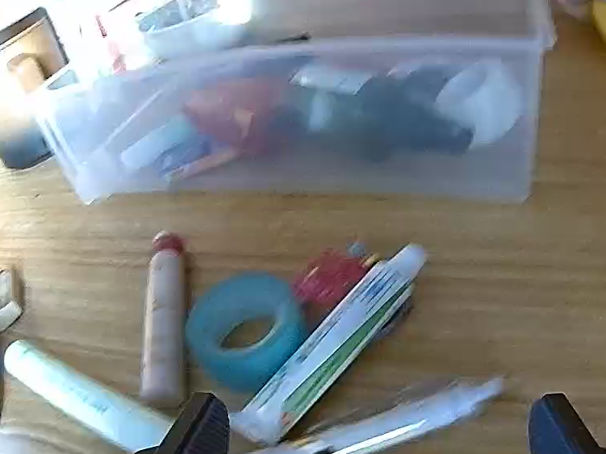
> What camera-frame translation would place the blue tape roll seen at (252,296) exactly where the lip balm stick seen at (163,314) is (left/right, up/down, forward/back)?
Left: 3.5cm, then down: 0.7cm, then forward: 0.1cm.
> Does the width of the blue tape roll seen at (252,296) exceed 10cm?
Nope.
